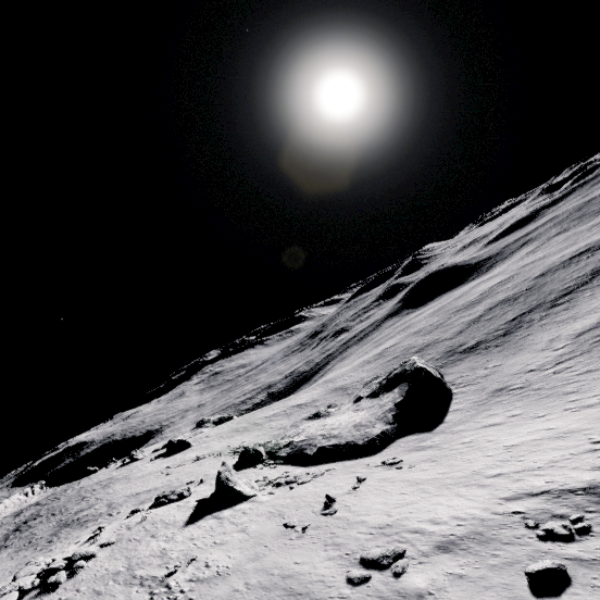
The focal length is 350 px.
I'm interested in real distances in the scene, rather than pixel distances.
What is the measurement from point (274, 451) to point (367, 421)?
39.6 ft

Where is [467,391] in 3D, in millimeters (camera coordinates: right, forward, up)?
(20539, 43985, -11479)

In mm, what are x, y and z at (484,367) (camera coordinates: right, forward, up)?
(25109, 49117, -9501)

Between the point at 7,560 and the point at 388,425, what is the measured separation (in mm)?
46032

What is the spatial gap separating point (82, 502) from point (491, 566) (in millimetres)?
57744

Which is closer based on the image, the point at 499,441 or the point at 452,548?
the point at 452,548

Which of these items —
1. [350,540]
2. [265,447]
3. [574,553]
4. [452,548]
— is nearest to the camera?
[574,553]

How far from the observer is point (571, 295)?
5542 centimetres

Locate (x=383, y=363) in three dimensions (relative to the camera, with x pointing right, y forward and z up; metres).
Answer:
(18.67, 80.30, -14.78)

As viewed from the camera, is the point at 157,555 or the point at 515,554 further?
the point at 157,555

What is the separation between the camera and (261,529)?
70.3ft

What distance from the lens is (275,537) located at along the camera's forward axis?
20.2 m

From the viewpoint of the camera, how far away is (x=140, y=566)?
19925 mm

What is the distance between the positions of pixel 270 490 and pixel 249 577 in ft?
39.7

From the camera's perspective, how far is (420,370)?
4629 centimetres

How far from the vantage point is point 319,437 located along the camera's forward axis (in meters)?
40.0

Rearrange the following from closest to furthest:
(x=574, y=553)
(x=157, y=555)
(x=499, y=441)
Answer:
(x=574, y=553) → (x=157, y=555) → (x=499, y=441)

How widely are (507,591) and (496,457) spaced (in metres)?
12.4

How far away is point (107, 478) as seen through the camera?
2442 inches

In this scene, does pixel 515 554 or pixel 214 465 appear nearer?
pixel 515 554

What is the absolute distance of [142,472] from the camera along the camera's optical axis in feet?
183

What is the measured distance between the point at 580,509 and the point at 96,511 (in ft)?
157

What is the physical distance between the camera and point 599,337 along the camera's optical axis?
38362 mm
